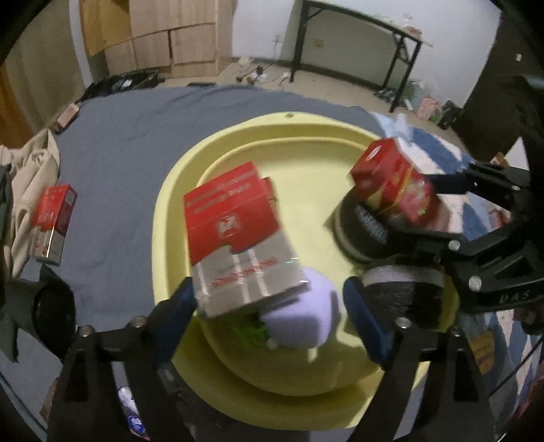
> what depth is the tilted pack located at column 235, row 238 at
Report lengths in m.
It's roughly 0.109 m from the lens.
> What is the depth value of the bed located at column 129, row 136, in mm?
Depth: 205 mm.
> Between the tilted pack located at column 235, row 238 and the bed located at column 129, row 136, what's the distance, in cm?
It's about 22.0 cm.
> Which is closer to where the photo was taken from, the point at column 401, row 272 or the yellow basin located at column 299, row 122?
Closer: the point at column 401, row 272
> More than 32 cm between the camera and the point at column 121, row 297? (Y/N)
N.
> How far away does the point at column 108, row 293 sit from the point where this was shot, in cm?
It's roughly 13.3 cm from the lens.
